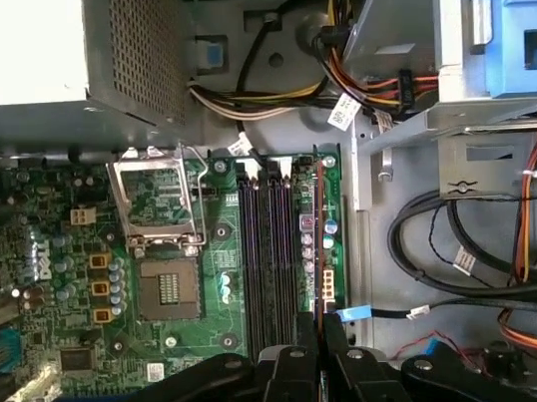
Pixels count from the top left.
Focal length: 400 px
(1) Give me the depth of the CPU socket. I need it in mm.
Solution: That's 265 mm.
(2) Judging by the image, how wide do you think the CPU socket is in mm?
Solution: About 39 mm.
